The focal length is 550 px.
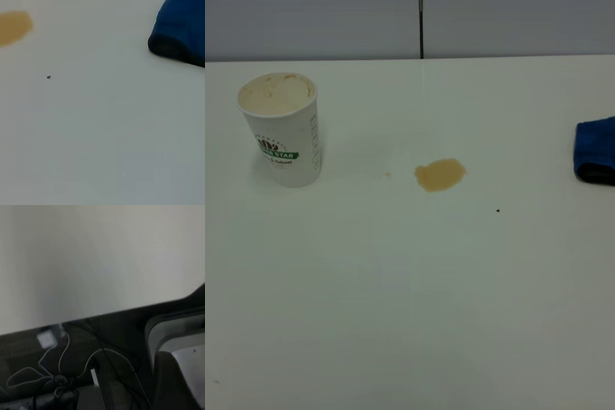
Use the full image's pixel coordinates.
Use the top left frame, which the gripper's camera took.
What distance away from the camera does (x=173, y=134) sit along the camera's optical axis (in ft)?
1.81

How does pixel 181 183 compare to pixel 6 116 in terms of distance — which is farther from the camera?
pixel 6 116

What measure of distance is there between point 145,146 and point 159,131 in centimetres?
2.3

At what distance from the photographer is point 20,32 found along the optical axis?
0.66 metres

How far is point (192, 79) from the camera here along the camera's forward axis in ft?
1.94

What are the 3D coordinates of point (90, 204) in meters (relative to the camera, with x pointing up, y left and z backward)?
(-0.095, 0.011, -0.514)

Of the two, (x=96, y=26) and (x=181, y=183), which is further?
(x=96, y=26)

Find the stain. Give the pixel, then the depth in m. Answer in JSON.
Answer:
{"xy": [5, 29], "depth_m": 0.664}

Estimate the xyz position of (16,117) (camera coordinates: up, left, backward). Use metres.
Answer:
(-0.016, 0.088, -0.584)

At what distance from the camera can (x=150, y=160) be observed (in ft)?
1.76

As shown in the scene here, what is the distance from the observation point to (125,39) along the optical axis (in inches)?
25.12

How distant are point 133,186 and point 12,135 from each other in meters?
0.14

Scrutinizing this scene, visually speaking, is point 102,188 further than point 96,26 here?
No

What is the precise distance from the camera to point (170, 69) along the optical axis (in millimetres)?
604

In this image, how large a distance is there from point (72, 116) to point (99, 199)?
0.10 meters

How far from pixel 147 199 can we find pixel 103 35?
21.9 cm

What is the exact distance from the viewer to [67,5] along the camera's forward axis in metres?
0.68

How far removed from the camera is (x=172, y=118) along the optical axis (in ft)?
1.85
